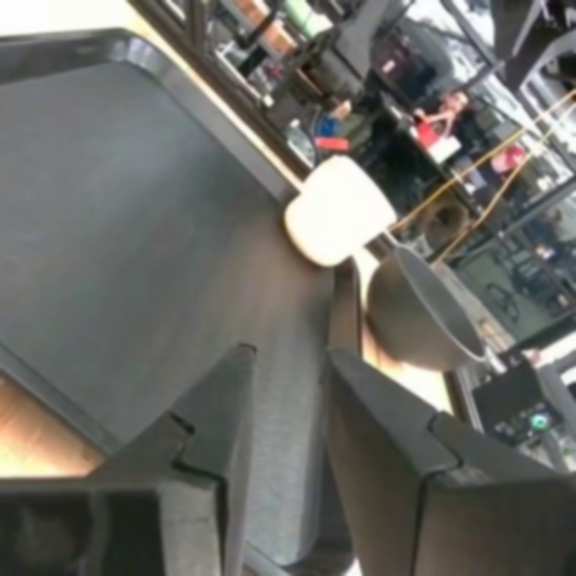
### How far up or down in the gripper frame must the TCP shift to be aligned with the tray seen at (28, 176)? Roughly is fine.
The tray seen at (28, 176) is 0.01 m up.

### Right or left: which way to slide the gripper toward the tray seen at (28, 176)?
My answer: left.

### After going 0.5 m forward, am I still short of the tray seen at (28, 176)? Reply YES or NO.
NO

